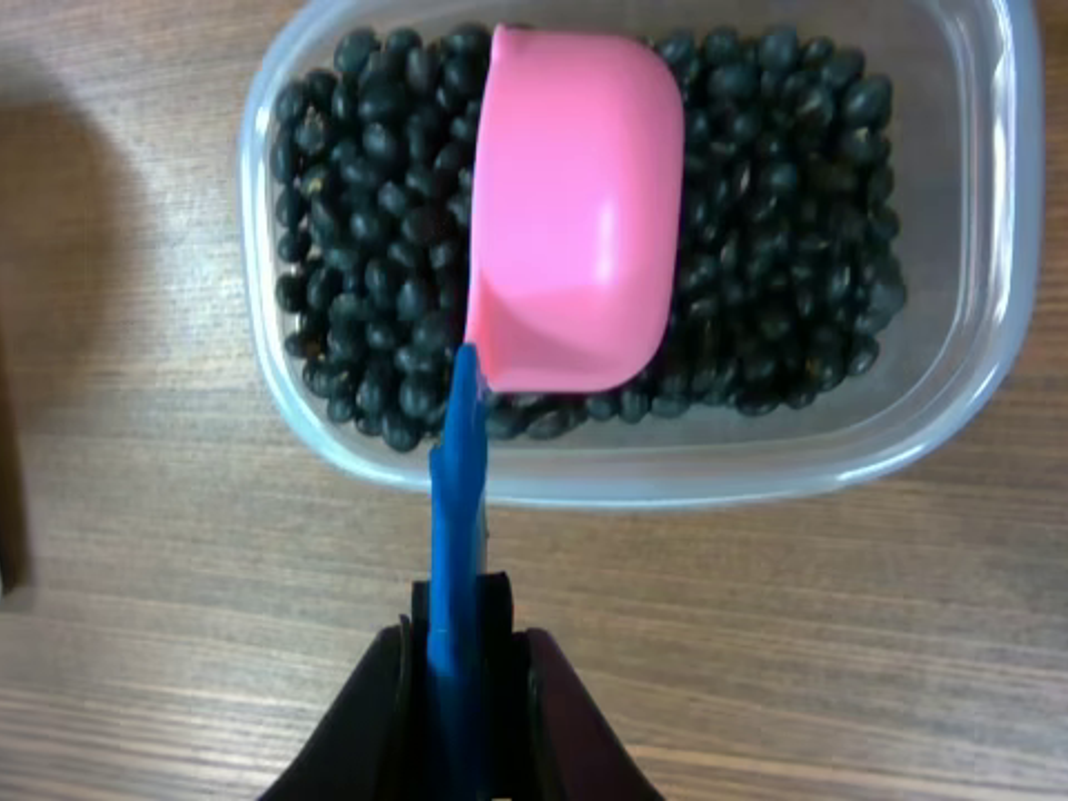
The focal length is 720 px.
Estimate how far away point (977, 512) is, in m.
0.20
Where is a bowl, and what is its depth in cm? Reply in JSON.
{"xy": [953, 47], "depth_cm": 13.2}
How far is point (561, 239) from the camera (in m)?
0.13
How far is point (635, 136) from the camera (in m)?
0.13
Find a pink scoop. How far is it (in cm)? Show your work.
Pixel: (577, 176)
Edges: (474, 207), (676, 220)
Span in the image = √((676 - 474)² + (220 - 207)²) = 202 px
True span ≈ 3.7 cm
Distance from the camera = focal length · true span / span in the image = 720 · 3.7 / 202 = 13.2 cm
